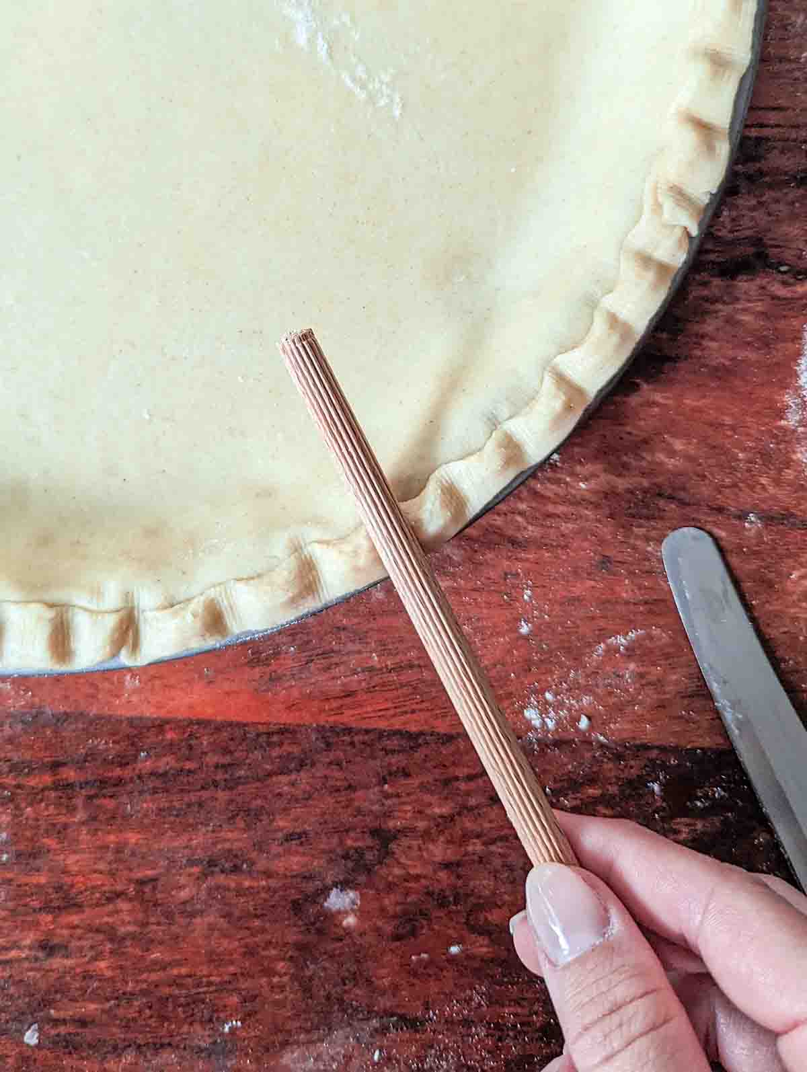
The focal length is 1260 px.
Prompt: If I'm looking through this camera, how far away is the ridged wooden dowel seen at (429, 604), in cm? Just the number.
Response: 22.6

